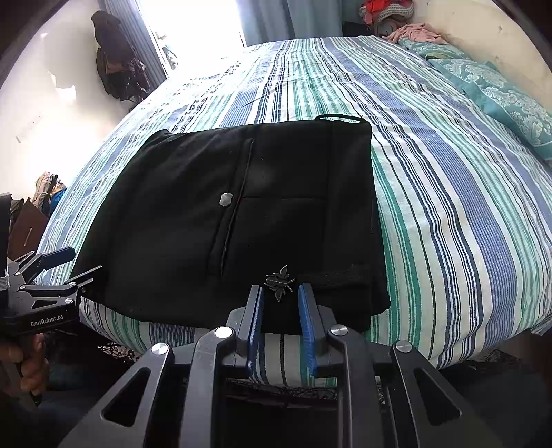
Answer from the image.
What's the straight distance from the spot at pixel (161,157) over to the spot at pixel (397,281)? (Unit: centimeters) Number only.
28.0
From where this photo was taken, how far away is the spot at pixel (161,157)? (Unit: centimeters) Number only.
21.8
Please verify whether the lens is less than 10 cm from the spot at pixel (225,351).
yep
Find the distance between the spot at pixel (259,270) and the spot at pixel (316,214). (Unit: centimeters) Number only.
5.5
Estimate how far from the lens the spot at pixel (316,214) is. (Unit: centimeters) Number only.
14.6
